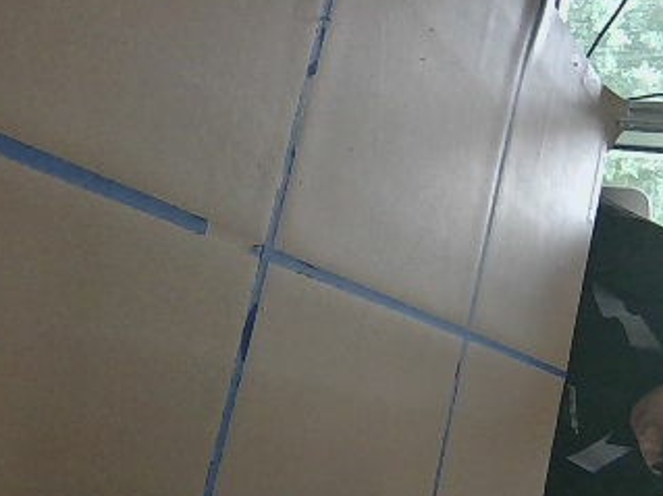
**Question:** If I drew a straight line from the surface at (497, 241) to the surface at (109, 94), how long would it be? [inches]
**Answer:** 25 inches

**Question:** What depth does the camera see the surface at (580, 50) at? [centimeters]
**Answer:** 123 centimeters

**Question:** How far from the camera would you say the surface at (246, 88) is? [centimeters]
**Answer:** 62 centimeters

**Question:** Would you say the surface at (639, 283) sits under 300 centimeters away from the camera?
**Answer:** yes

